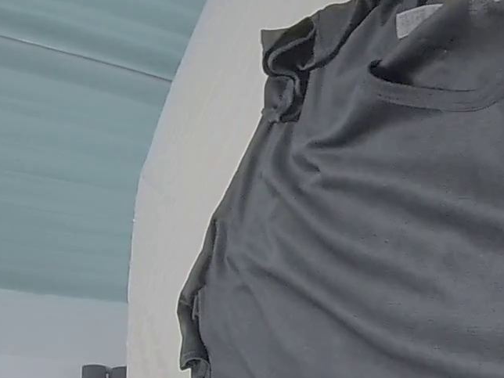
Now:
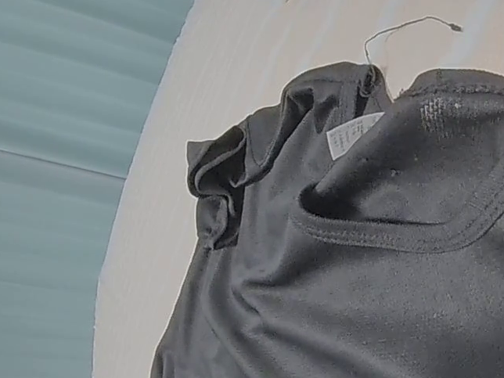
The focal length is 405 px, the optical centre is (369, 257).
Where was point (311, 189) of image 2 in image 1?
[376, 64]
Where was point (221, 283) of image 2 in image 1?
[282, 150]
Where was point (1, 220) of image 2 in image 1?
[47, 117]
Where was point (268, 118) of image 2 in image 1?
[338, 12]
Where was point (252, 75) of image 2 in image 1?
out of view
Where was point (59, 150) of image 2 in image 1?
[108, 50]
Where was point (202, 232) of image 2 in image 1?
[268, 109]
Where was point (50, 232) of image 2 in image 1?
[94, 130]
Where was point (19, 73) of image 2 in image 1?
out of view
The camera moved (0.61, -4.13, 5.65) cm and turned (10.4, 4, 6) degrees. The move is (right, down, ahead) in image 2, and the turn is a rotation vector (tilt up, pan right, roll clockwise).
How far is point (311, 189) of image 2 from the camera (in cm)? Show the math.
Match in image 1: (376, 64)
Lens distortion: too large to triangulate
Depth by eye ≈ 20.3 cm
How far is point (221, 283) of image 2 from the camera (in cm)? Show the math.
Match in image 1: (282, 150)
Lens distortion: too large to triangulate
Depth by eye ≈ 31.9 cm
